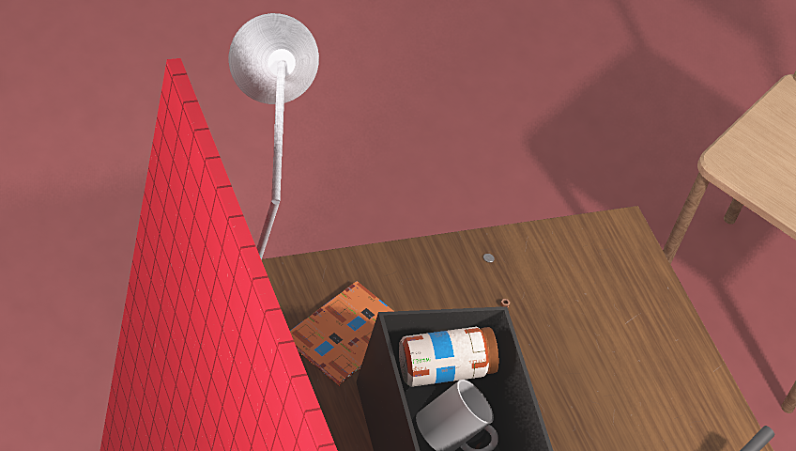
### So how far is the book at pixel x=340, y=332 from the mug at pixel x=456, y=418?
Roughly 1.0 feet in a straight line.

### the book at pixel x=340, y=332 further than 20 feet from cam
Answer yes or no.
no

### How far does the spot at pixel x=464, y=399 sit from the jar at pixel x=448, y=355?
It comes to 0.3 feet.

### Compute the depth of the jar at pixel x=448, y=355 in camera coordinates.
The depth is 9.5 feet.

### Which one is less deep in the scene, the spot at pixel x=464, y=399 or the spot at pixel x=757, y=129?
Should be the spot at pixel x=464, y=399.

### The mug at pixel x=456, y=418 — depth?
Roughly 9.5 feet.

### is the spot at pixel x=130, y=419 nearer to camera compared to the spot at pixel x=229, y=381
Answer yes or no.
no

